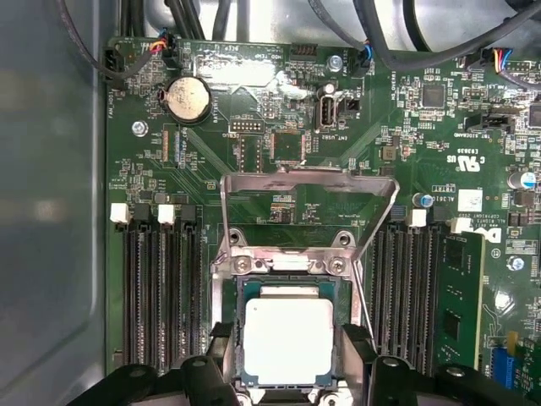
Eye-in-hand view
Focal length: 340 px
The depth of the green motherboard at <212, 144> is 17 cm.
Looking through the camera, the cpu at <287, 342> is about 16 cm away.
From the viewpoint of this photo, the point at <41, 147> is 12 cm away.
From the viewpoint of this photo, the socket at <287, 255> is 16 cm away.
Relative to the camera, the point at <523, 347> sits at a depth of 16 cm.
